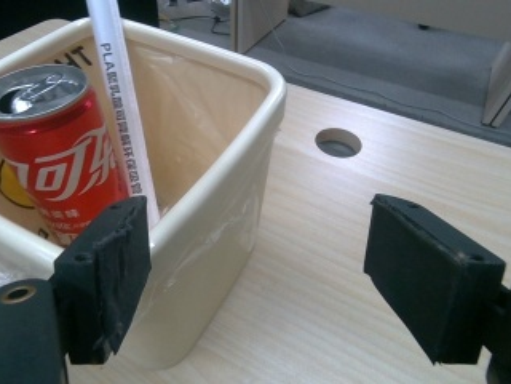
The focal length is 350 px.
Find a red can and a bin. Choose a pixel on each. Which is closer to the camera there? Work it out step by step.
Red can: pixel (37, 108), depth ≈ 16.3 cm
Bin: pixel (211, 93), depth ≈ 23.1 cm
Depths: 16.3 < 23.1
Closer: red can
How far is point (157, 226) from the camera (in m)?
0.13
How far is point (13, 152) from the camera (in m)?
0.17
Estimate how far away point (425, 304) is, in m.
0.07
